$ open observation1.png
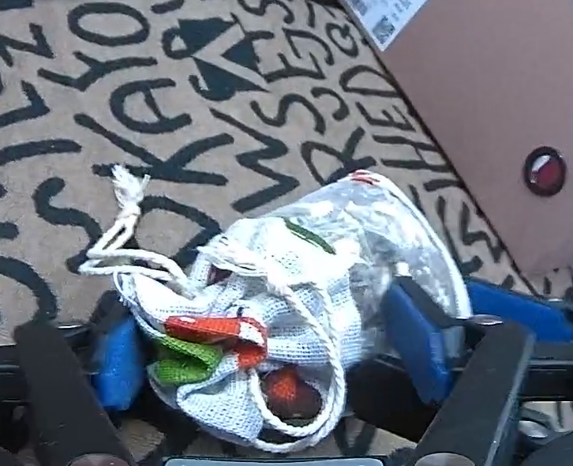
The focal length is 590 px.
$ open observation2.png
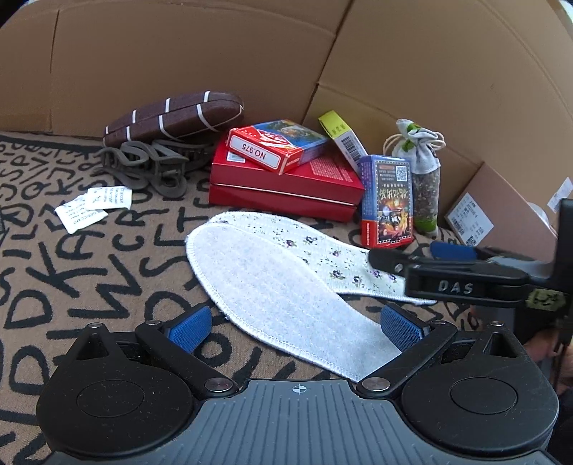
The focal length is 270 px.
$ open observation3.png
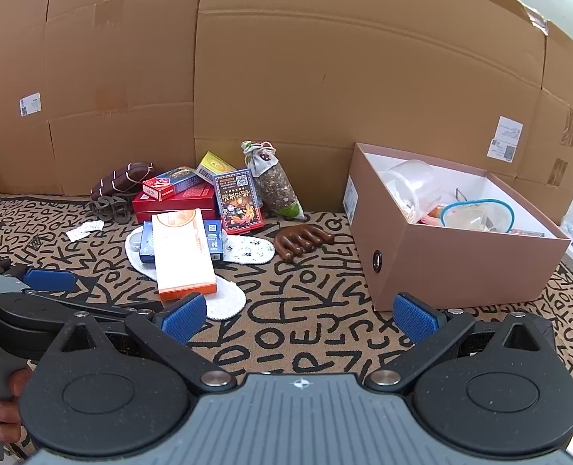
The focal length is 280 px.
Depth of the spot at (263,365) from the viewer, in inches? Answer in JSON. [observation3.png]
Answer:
{"estimate_in": 9.8}
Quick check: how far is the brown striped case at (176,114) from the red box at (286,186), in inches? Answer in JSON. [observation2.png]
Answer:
{"estimate_in": 4.8}
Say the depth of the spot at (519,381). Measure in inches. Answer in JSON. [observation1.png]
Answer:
{"estimate_in": 3.3}
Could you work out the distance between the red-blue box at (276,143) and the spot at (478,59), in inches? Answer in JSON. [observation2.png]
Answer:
{"estimate_in": 11.4}
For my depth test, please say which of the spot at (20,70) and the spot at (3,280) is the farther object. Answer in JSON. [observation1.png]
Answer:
{"estimate": "spot at (20,70)"}
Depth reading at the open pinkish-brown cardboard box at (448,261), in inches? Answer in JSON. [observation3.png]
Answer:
{"estimate_in": 10.6}
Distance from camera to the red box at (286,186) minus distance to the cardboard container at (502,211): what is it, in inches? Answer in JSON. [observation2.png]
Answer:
{"estimate_in": -2.4}
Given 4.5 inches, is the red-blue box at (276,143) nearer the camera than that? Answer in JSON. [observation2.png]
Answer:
{"estimate": false}
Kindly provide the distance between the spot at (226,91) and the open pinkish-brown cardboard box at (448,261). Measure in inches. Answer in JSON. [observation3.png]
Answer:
{"estimate_in": 15.9}
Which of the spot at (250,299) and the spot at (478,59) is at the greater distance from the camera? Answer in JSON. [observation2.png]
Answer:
{"estimate": "spot at (478,59)"}
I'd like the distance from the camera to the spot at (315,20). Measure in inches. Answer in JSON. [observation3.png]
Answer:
{"estimate_in": 13.9}
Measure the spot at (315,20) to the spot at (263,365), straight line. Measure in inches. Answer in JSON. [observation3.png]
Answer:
{"estimate_in": 18.3}
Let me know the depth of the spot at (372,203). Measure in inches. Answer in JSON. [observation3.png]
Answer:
{"estimate_in": 13.8}
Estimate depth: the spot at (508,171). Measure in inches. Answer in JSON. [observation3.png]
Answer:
{"estimate_in": 18.9}
